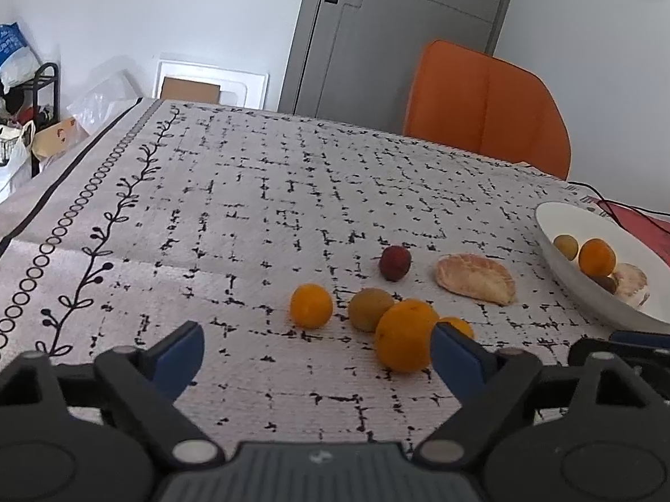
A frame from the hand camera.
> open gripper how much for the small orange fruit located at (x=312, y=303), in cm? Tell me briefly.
The small orange fruit located at (x=312, y=303) measures 2.4 cm across.
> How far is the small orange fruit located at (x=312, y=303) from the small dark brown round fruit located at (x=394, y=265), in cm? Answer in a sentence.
As the crow flies, the small orange fruit located at (x=312, y=303) to the small dark brown round fruit located at (x=394, y=265) is 8.2 cm.
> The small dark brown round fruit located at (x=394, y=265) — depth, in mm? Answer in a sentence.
The small dark brown round fruit located at (x=394, y=265) is at a depth of 287 mm.
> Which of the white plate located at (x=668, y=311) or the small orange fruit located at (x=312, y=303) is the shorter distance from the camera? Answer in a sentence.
Between the white plate located at (x=668, y=311) and the small orange fruit located at (x=312, y=303), the one closer to the camera is the small orange fruit.
